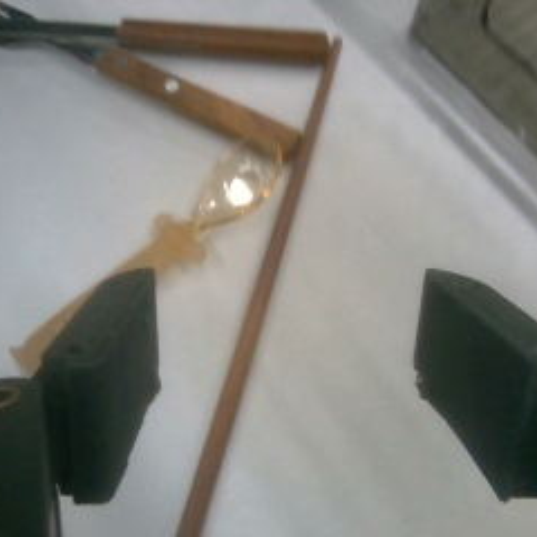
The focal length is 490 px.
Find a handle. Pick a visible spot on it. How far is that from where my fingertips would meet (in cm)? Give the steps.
Where the fingertips would meet: pixel (281, 297), depth ≈ 11.2 cm
Handle: pixel (256, 43), depth ≈ 22.2 cm
Ahead = object depth - fingertip depth = 22.2 - 11.2 = 11.0 cm
Right of the fingertips ≈ -0.3 cm
Down from the fingertips ≈ -11.0 cm
Distance = √(ahead² + right² + down²) = √(11.0² + (-0.3)² + (-11.0)²) = 15.6 cm
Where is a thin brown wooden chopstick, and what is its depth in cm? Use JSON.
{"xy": [236, 381], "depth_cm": 18.2}
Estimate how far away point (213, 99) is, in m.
0.212
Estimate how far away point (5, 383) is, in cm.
6.9
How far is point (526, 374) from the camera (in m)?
0.069
